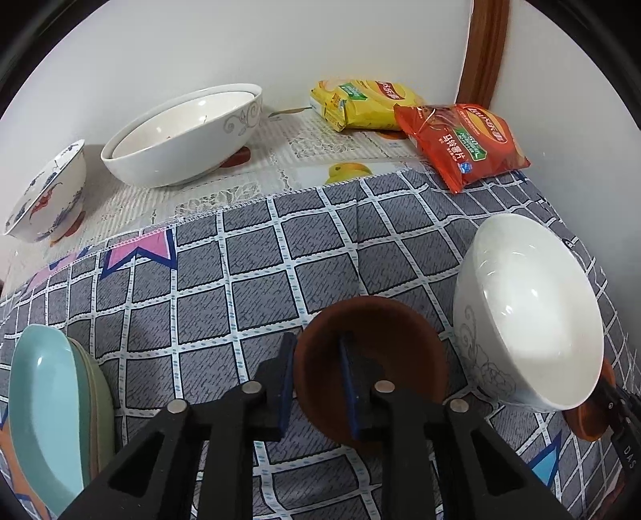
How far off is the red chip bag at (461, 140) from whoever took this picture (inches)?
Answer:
Approximately 7.3 in.
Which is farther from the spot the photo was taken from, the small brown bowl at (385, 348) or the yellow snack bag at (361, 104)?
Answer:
The yellow snack bag.
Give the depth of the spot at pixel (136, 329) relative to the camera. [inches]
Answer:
Approximately 5.3 in.
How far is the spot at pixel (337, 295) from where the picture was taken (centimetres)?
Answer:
Approximately 14.9 cm.
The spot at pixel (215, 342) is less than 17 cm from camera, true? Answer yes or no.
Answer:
Yes.
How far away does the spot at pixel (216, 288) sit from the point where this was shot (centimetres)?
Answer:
Approximately 15.2 cm.
